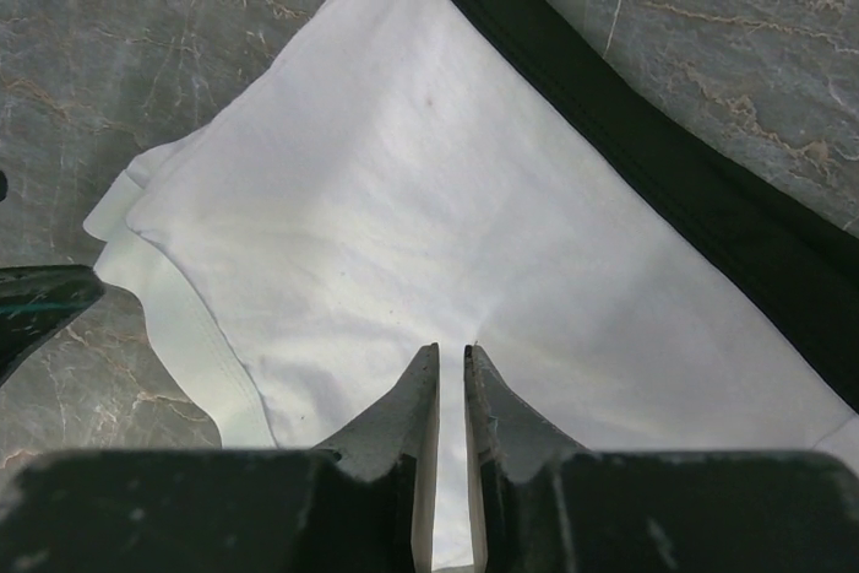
end effector lateral offset to the white cloth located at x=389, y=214: Left 2.1 cm.
remaining stroke from the fingertips to the black waistband: 0.7 cm.
the black waistband lateral offset from jaws: Right 11.3 cm.
